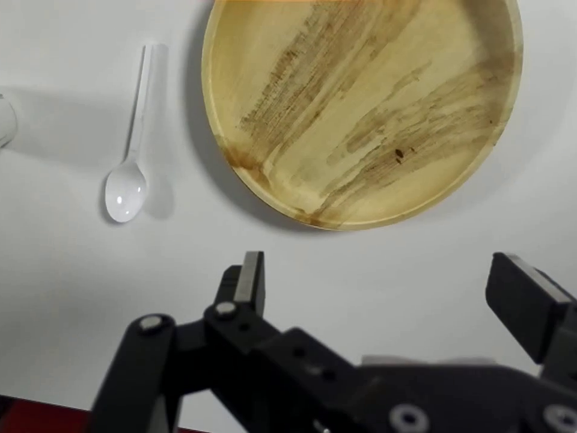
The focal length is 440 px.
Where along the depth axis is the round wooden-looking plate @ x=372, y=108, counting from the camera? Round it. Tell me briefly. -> Somewhere near 38 centimetres.
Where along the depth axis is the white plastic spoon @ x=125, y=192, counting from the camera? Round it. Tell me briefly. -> That's 43 centimetres.
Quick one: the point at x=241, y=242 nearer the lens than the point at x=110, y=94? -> no
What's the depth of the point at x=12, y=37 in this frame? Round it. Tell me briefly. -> About 37 centimetres from the camera.
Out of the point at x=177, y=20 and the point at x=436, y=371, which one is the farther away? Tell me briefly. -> The point at x=177, y=20.
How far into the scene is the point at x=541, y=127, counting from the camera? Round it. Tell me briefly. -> It's roughly 43 centimetres from the lens.
